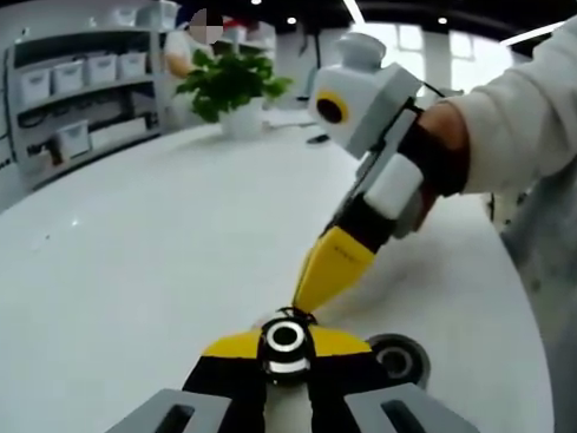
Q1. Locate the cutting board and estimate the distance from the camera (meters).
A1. I can't spot any cutting board.

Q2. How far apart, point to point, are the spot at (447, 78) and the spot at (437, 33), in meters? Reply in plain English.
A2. Taking depth into account, the spot at (447, 78) and the spot at (437, 33) are 0.990 m apart.

